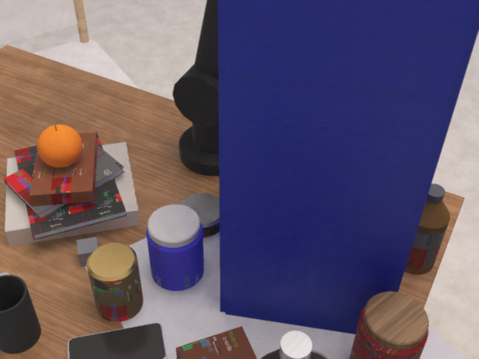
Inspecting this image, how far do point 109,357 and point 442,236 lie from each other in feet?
1.800

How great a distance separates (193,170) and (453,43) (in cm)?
69.0

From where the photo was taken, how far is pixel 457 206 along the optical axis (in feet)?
3.859

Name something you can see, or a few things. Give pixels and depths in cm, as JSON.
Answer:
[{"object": "box", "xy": [67, 178], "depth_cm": 108.2}, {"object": "jar", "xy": [175, 247], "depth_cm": 94.8}]

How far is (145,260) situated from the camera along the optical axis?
106.8cm

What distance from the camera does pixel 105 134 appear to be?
131.4cm

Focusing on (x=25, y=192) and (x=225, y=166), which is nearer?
(x=225, y=166)

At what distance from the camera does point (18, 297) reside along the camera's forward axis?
0.945 m

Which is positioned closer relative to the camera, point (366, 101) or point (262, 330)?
point (366, 101)

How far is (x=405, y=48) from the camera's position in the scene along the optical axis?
0.629 meters

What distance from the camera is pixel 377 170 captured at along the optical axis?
741 mm

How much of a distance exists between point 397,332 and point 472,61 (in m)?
2.271

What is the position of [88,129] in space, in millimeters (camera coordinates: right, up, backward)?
(-318, 105, -1326)

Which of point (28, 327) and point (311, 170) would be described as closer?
point (311, 170)

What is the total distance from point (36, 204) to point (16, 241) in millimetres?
78

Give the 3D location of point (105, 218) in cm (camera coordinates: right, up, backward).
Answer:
(-22.9, -6.7, -108.0)

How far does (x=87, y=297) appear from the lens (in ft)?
3.319

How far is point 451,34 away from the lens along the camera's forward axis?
2.002 ft
